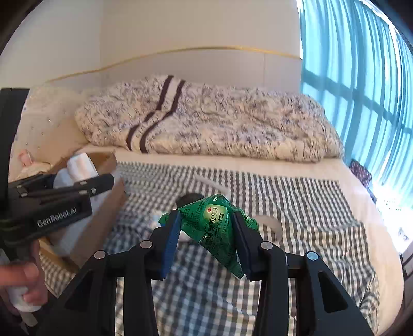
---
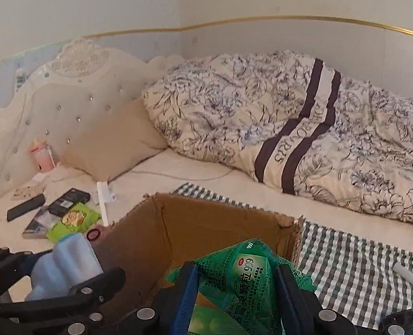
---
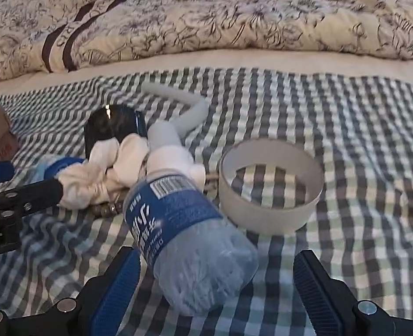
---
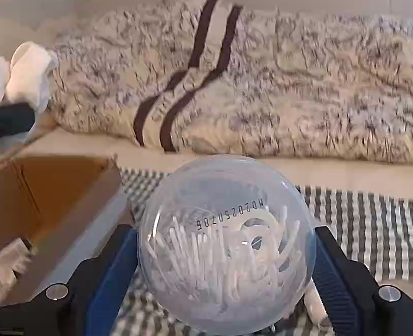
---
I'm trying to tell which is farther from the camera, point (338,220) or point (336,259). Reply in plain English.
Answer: Comparing how far point (338,220) and point (336,259) are from the camera, the farther is point (338,220).
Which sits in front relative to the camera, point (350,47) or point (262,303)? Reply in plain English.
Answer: Comparing how far point (350,47) and point (262,303) are from the camera, the nearer is point (262,303).
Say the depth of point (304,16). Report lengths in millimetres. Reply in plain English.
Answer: The photo places point (304,16) at a depth of 957 mm.
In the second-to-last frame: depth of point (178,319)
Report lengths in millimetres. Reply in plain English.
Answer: The photo places point (178,319) at a depth of 160 mm.
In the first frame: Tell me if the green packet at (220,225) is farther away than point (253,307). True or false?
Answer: False.
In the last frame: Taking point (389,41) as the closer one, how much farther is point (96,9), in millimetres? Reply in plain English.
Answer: The distance from the camera to point (96,9) minus the distance to point (389,41) comes out to 893 mm.
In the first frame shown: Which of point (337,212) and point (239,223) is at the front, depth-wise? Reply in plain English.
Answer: Between point (337,212) and point (239,223), the lens is nearest to point (239,223).
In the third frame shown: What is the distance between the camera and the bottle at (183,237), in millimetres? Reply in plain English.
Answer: Looking through the camera, the bottle at (183,237) is about 144 mm away.
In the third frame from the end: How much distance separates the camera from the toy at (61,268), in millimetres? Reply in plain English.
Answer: The toy at (61,268) appears at a camera distance of 130 mm.
